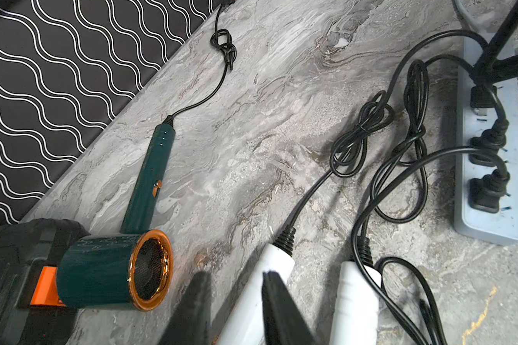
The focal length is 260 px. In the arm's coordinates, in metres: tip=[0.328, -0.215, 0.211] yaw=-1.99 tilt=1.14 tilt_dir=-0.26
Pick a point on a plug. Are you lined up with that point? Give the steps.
Plug: at (489, 187)
Going straight down, the gripper lands at: (307, 322)
Gap right in the image: about 0.167 m
Gap up in the image: about 0.081 m
Image right, in the arm's axes = (cos(yaw), sin(yaw)) = (cos(-1.99), sin(-1.99)) = (-0.407, -0.913)
Image up, in the arm's axes = (-sin(yaw), cos(yaw)) = (0.913, -0.407)
Move = gap right * image right + gap up * image up = 0.167 * (-0.407, -0.913) + 0.081 * (0.913, -0.407) = (0.006, -0.185) m
Target = tip + move = (0.328, -0.215) + (0.006, -0.185) = (0.334, -0.400) m
Length of the move = sqrt(0.006^2 + (-0.185)^2) = 0.185 m
Lined up (within 0.02 m)? 0.185 >= 0.02, so no
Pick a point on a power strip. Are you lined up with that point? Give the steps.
Power strip: at (504, 227)
Going straight down, the gripper lands at: (307, 322)
Gap right in the image: about 0.172 m
Gap up in the image: about 0.056 m
Image right, in the arm's axes = (cos(yaw), sin(yaw)) = (cos(-1.99), sin(-1.99)) = (-0.407, -0.913)
Image up, in the arm's axes = (-sin(yaw), cos(yaw)) = (0.913, -0.407)
Move = gap right * image right + gap up * image up = 0.172 * (-0.407, -0.913) + 0.056 * (0.913, -0.407) = (-0.019, -0.180) m
Target = tip + move = (0.328, -0.215) + (-0.019, -0.180) = (0.309, -0.395) m
Length of the move = sqrt((-0.019)^2 + (-0.180)^2) = 0.181 m
Lined up (within 0.02 m)? 0.181 >= 0.02, so no
